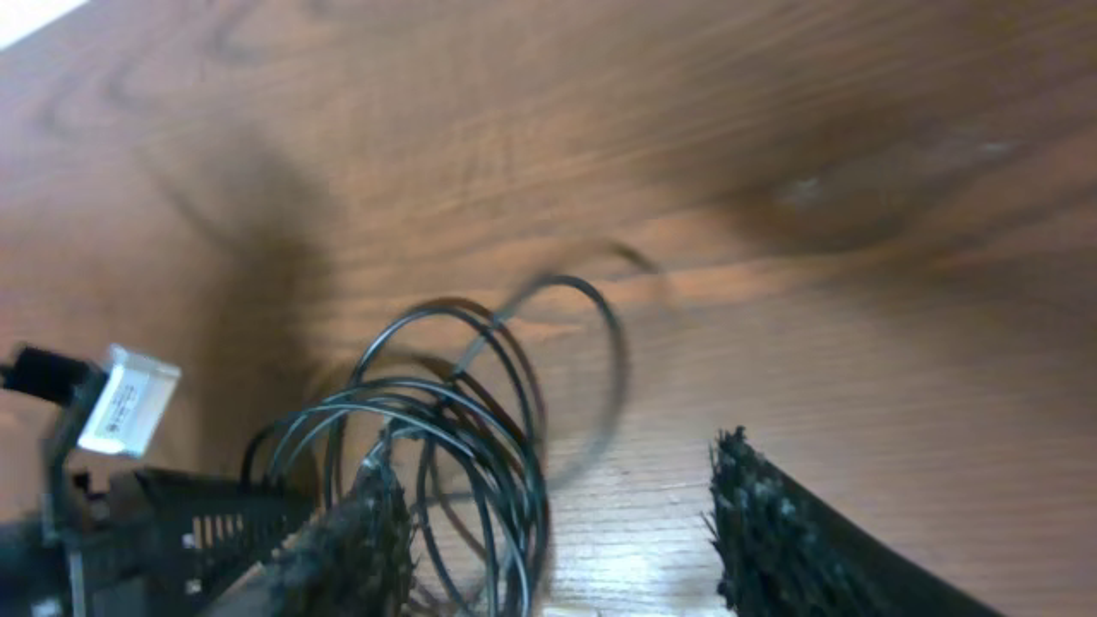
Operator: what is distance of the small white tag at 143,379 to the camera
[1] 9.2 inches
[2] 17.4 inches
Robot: [1] 9.2 inches
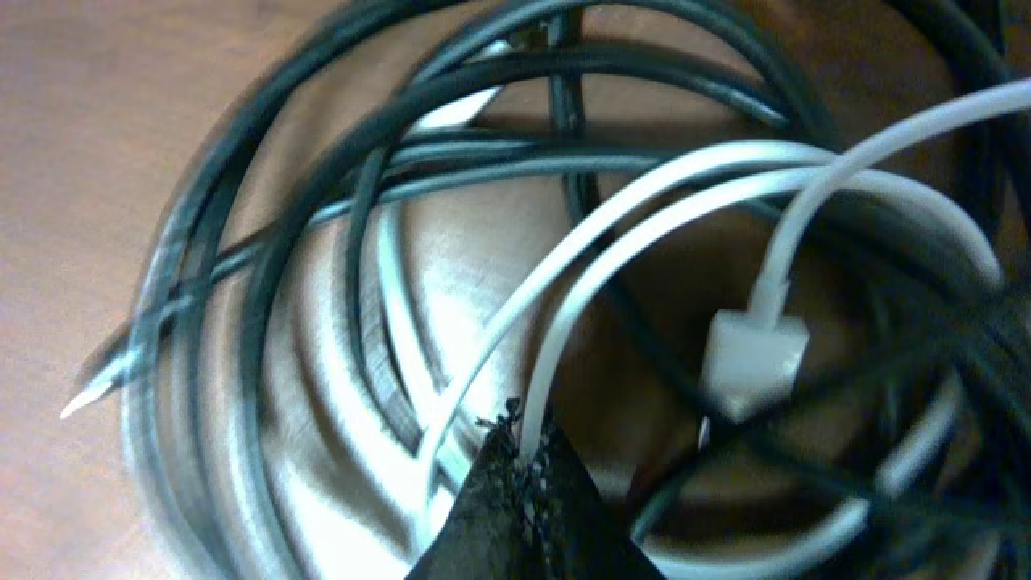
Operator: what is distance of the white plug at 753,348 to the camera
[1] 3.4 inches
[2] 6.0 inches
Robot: [1] 3.4 inches
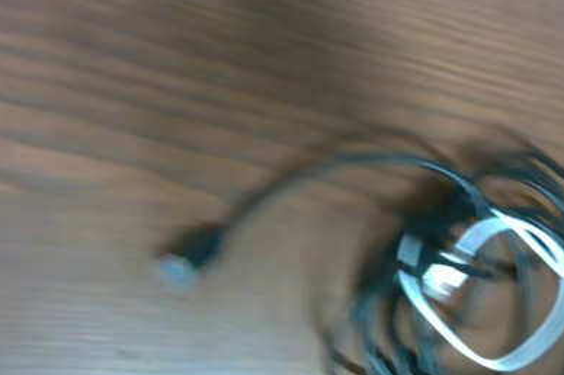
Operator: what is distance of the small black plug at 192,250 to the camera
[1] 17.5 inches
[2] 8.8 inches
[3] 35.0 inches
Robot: [2] 8.8 inches
